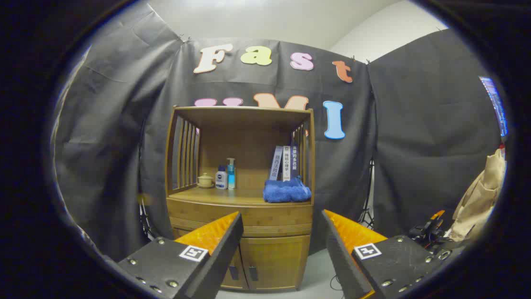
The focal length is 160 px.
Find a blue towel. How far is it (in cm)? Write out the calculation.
Location: (282, 191)
Edges: (263, 190), (309, 188)
Size in pixels = √((309 − 263)² + (190 − 188)²) = 46 px
Physical size ≈ 17.4 cm
Distance from the camera = focal length × physical size ÷ size in pixels = 160 × 17.4 ÷ 46 = 60.5 cm
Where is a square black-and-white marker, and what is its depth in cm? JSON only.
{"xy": [367, 253], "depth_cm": 6.2}
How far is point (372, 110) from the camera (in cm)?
125.4
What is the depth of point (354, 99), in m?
1.183
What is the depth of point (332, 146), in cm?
111.6
